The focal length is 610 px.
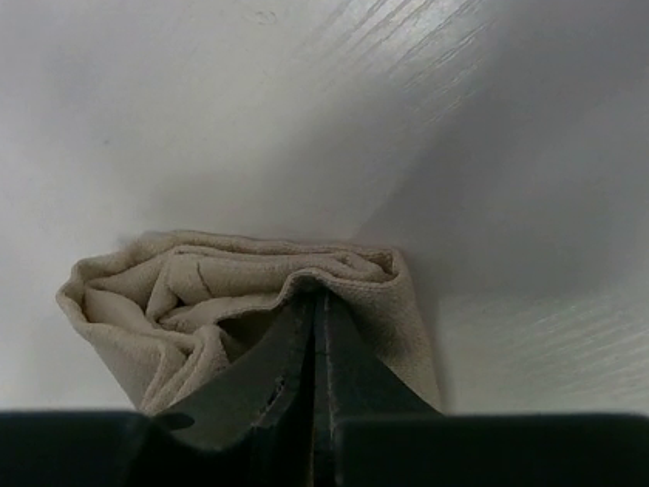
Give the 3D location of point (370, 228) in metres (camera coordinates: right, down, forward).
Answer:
(0.010, -0.003, 0.135)

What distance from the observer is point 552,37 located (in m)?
0.097

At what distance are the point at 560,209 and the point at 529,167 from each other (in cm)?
1.0

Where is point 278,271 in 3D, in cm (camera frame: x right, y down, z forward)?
(-1.1, 0.7, 14.5)

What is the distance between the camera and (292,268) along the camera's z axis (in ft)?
0.473

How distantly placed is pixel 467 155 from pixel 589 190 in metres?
0.023

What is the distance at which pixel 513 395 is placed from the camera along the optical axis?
0.476 ft

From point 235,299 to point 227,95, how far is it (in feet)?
0.169

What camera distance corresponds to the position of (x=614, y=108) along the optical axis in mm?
99

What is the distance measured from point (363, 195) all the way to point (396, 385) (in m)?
0.052

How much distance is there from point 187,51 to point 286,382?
0.076 metres

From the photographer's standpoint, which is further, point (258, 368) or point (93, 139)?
point (93, 139)

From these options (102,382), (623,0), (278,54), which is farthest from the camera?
(102,382)

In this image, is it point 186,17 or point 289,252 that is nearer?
point 186,17

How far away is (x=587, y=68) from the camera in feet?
0.319

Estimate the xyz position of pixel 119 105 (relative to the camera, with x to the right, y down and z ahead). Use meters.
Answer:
(-0.049, -0.033, 0.147)

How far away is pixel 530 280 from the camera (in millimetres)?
125

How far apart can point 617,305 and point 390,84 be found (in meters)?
0.062

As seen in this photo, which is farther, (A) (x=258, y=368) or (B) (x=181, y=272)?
(B) (x=181, y=272)

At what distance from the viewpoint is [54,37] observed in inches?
5.65

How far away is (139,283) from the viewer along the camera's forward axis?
165mm

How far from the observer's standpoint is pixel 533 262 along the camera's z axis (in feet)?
0.401

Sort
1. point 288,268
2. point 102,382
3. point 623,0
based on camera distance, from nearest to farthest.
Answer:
point 623,0
point 288,268
point 102,382
